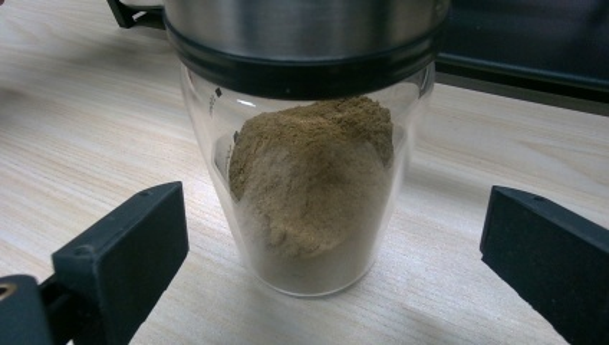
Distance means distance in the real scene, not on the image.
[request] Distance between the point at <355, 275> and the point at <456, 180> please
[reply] 3.1 inches
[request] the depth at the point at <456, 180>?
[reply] 6.3 inches
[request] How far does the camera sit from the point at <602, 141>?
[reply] 6.9 inches
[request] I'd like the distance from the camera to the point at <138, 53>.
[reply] 10.1 inches
